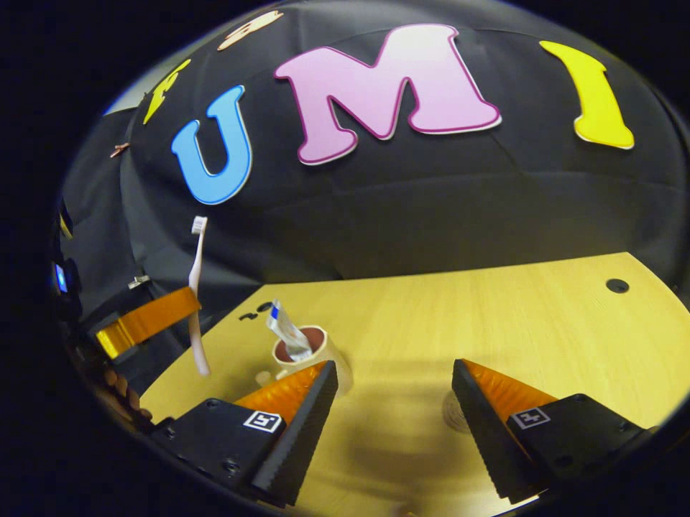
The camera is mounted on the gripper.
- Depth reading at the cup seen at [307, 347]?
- 250 millimetres
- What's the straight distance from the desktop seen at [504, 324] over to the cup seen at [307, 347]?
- 299 millimetres
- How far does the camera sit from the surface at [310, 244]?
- 550 millimetres
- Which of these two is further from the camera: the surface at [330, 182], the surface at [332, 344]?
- The surface at [330, 182]
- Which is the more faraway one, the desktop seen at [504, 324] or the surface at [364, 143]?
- The surface at [364, 143]
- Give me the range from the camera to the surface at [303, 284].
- 686 millimetres
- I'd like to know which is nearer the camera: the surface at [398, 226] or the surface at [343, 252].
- The surface at [398, 226]
